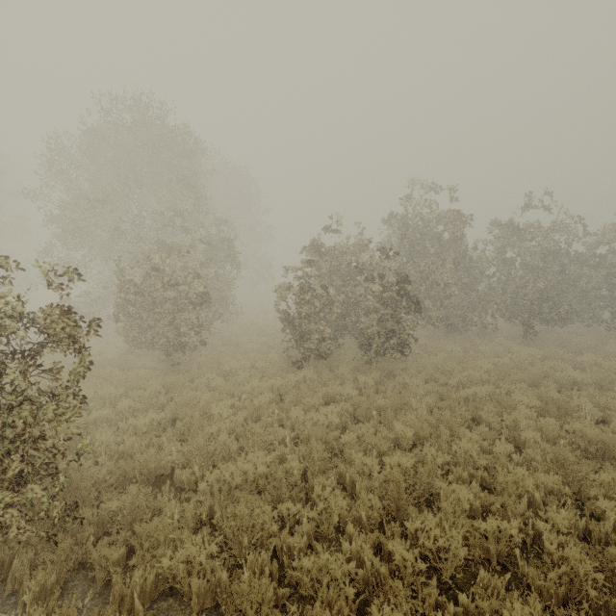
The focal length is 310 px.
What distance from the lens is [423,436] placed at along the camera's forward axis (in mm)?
6836

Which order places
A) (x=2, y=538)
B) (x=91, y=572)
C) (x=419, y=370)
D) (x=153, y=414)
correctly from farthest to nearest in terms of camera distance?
(x=419, y=370)
(x=153, y=414)
(x=91, y=572)
(x=2, y=538)

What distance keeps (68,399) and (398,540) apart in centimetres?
474

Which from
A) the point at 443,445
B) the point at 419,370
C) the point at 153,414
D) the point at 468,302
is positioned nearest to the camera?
the point at 443,445

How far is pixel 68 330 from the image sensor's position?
393 centimetres

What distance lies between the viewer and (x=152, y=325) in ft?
37.8

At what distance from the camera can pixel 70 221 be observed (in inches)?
550

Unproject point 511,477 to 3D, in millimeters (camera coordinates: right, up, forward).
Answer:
(3351, -2797, 5070)

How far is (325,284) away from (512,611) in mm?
8098

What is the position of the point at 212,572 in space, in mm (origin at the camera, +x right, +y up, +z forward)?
(-1247, -3441, 4012)

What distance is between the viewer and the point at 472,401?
8.37 meters

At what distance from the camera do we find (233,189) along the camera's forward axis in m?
30.3

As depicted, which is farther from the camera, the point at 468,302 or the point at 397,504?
the point at 468,302

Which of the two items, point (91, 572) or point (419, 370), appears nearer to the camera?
point (91, 572)

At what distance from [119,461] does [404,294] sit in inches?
324

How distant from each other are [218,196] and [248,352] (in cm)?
2192

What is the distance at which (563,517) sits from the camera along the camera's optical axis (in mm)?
4508

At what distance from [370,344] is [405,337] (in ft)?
4.42

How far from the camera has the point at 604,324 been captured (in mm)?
18734

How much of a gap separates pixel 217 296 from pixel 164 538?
543 inches

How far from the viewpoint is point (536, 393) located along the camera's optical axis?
28.8ft
